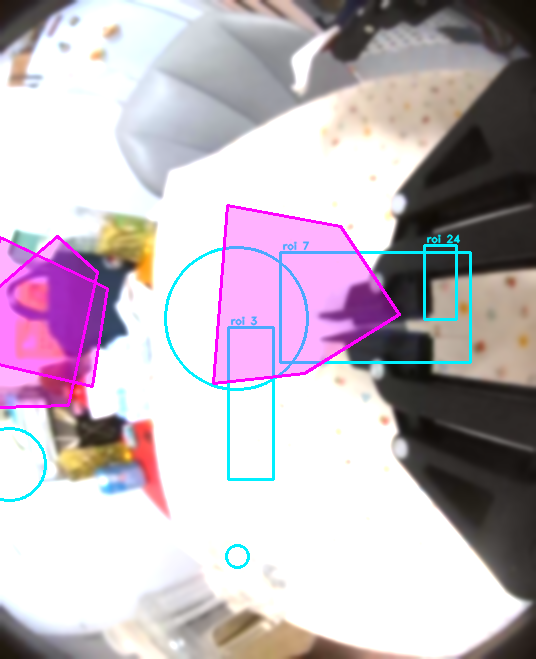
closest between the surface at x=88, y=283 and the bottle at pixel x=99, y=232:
bottle at pixel x=99, y=232
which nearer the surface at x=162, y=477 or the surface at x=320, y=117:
surface at x=320, y=117
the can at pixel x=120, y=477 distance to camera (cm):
41
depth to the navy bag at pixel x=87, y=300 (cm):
40
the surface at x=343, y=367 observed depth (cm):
18
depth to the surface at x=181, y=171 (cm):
37
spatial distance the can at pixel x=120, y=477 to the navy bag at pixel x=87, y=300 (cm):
37
